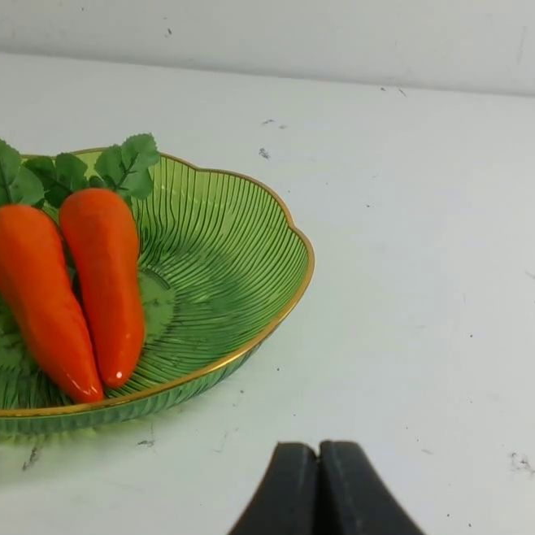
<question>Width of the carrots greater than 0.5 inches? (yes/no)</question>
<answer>Yes.</answer>
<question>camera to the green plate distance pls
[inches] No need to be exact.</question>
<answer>17</answer>
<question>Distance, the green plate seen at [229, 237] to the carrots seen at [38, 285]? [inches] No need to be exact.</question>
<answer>5</answer>
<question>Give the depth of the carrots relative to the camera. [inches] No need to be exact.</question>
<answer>14</answer>
